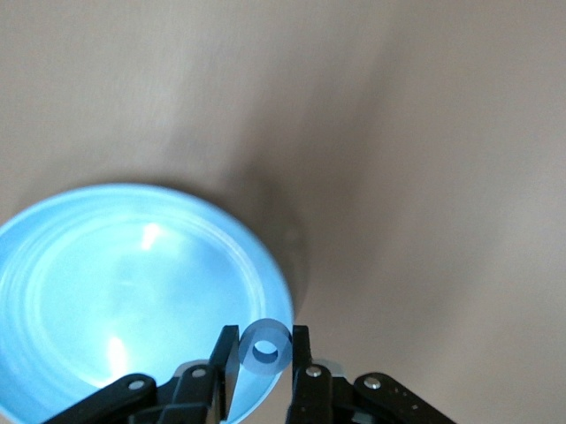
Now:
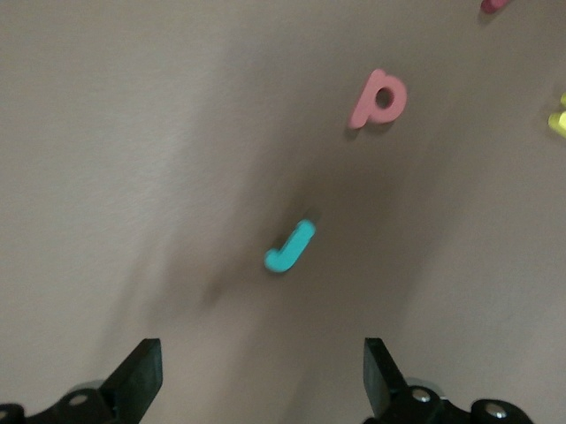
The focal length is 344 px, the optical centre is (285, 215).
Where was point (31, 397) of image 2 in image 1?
[216, 116]
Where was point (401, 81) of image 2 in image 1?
out of view
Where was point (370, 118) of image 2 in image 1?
out of view
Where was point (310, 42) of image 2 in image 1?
out of view
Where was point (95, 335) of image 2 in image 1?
[271, 48]
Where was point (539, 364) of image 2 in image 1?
out of view
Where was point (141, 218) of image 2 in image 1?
out of view
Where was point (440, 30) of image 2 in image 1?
out of view
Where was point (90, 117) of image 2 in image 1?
out of view
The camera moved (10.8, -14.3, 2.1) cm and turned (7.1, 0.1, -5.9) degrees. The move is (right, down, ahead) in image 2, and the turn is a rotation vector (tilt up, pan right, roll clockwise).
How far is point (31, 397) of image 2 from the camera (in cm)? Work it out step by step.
Match in image 1: (216, 116)
Lens distortion: small
Corrected for the turn = (216, 116) rotated by (-7.1, -0.1, 5.9) degrees = (225, 154)
Parallax in y = 154 - 397 = -243 px
Pixels from centre = 154 - 215 = -61 px
Depth = (focal length * move down - pixels from centre * move ahead) / parallax = (344 * (-14.3) - (-61) * 2.1) / (-243) = (-4919.2 - (-128.1)) / (-243) = -4791.1 / (-243) = 19.7 cm
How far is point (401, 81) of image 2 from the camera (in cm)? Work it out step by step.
Match in image 1: out of view, so can't triangulate
Estimated depth: about 18.5 cm
